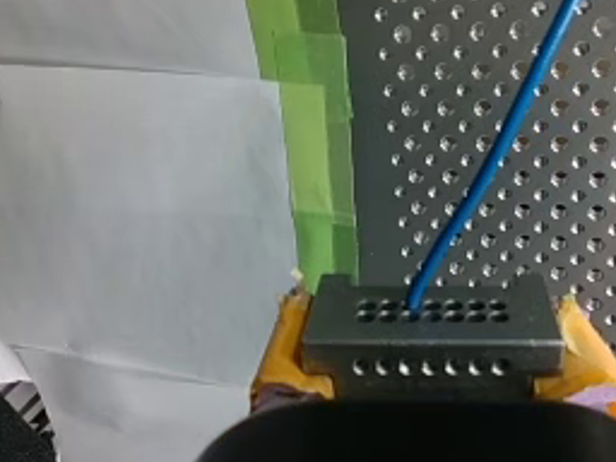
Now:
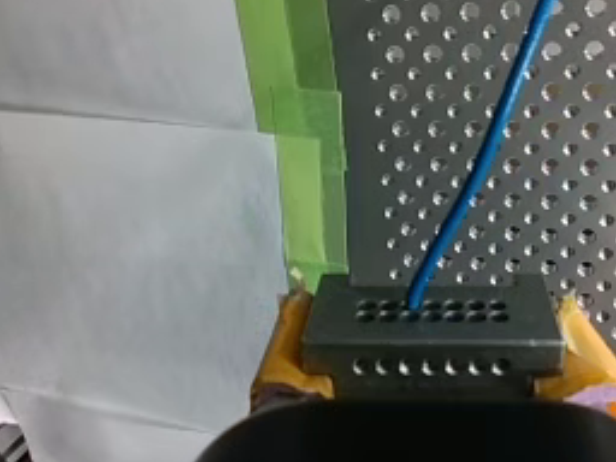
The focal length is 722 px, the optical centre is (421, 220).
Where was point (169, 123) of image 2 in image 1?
[171, 73]
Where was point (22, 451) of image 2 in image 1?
[38, 408]
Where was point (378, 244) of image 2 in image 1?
[386, 192]
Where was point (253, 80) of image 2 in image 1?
[255, 25]
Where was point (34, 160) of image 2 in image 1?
[37, 114]
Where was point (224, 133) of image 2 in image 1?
[227, 81]
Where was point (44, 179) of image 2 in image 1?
[47, 133]
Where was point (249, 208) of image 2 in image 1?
[254, 158]
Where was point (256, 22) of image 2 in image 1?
out of view
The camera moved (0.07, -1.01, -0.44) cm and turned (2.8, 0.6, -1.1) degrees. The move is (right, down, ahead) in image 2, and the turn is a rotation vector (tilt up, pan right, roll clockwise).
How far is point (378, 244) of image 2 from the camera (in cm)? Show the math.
Same point in image 1: (386, 192)
Lens distortion: small
With the camera's turn undone = (386, 192) rotated by (-2.8, -0.6, 1.1) degrees = (379, 227)
Shift in y = 227 − 244 = -17 px
Pixels from centre = 227 − 220 = 7 px
Depth = (focal length × move down − pixels from centre × move ahead) / shift = (722 × (-1.01) − 7 × (-0.44)) / (-17) = (-729.22 − (-3.08)) / (-17) = -726.14 / (-17) = 42.7 cm
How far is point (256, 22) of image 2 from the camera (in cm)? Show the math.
Same point in image 1: out of view, so can't triangulate
Depth ≈ 38.4 cm
